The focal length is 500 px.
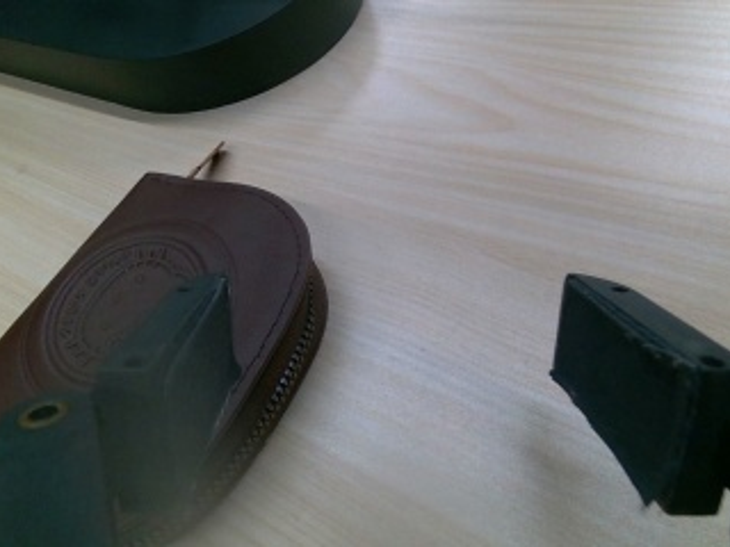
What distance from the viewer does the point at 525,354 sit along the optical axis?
0.461ft

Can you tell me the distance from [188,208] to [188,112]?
0.09 m

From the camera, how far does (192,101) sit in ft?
0.72

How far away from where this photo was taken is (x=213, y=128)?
0.713ft

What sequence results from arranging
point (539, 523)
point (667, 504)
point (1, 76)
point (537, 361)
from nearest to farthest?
point (667, 504)
point (539, 523)
point (537, 361)
point (1, 76)

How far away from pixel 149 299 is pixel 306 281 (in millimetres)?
46

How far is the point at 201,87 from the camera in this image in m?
0.21

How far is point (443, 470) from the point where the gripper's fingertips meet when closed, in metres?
0.05

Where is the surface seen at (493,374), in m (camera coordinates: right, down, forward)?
(0.036, 0.028, 0.139)

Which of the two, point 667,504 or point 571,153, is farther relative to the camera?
point 571,153

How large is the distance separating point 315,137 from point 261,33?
5.0 centimetres

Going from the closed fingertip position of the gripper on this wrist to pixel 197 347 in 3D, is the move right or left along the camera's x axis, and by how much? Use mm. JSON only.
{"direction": "left", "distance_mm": 32}

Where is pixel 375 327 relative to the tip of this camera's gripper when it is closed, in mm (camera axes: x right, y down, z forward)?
(-2, 10, 40)

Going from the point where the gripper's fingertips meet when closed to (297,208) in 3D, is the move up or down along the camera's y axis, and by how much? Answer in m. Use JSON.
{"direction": "up", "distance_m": 0.031}

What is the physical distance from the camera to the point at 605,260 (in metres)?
0.15

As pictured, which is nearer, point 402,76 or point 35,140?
point 402,76

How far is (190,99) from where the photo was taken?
220 millimetres

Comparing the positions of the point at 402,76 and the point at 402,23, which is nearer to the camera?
the point at 402,76

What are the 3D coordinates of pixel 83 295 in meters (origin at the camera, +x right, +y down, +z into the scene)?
(-0.084, 0.006, 0.145)

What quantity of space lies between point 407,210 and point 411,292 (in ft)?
0.11

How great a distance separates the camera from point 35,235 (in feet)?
0.66

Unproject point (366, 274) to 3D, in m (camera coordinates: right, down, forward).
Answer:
(0.000, 0.000, 0.164)

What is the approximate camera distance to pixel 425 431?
134 millimetres

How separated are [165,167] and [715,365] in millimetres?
202

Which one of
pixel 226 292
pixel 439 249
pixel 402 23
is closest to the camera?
pixel 226 292

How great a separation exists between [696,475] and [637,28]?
19.4cm

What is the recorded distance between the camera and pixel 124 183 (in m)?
0.21
